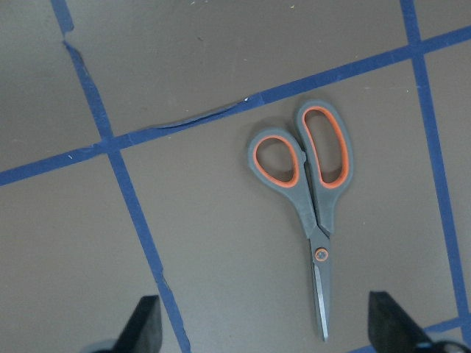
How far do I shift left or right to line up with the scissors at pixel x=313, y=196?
Close to 4.7 centimetres right.
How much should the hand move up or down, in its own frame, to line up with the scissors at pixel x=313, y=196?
You'd move 3.2 centimetres up.
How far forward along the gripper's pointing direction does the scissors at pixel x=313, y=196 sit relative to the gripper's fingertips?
About 11.1 centimetres, forward only.
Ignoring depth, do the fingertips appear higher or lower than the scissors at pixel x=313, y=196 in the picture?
The fingertips are lower in the picture.
